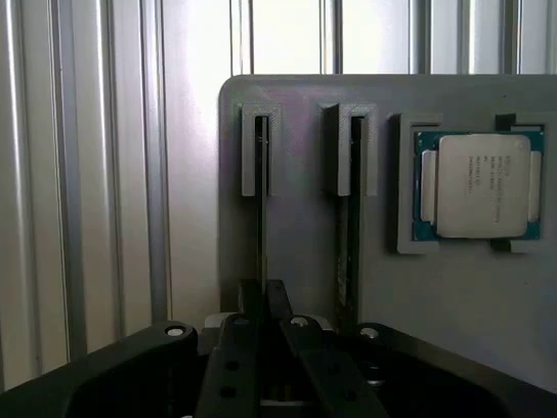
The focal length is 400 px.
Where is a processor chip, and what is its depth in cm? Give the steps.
Pixel: (484, 185)
Edges: (415, 186), (540, 184)
Span in pixels = √((540 - 415)² + (186 - 184)²) = 125 px
Actual span ≈ 5.1 cm
Depth = focal length · actual span / span in pixels = 400 · 5.1 / 125 = 16.3 cm
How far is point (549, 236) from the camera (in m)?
0.165
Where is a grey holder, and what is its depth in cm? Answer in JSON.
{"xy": [301, 245], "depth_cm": 17.6}
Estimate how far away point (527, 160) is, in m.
0.160
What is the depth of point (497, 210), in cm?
16.1
